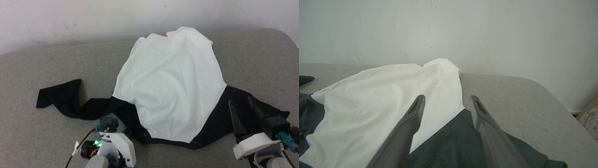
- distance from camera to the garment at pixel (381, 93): 0.29 meters
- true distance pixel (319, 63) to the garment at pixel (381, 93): 0.41 meters
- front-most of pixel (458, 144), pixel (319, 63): pixel (458, 144)
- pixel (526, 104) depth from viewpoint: 0.30 meters
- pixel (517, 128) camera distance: 0.23 meters
